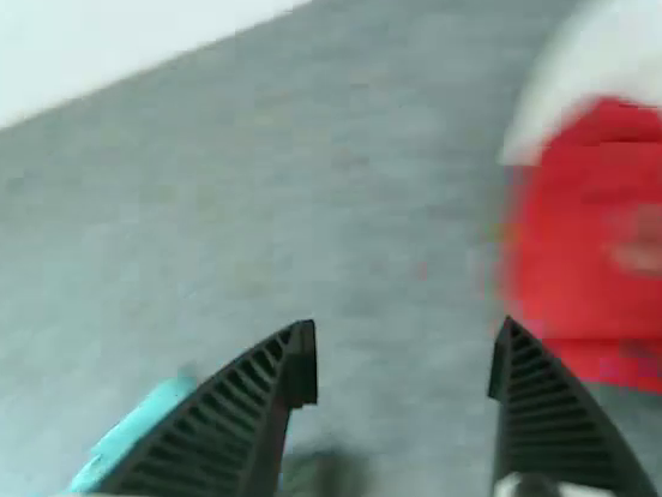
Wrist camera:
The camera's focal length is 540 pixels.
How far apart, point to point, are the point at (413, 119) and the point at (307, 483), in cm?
21.6

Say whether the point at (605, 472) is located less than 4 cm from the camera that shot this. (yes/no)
No.

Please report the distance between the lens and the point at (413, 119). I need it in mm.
331

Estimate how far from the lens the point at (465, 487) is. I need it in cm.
27.7

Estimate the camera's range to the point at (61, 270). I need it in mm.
405

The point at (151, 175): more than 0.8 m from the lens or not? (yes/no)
No.

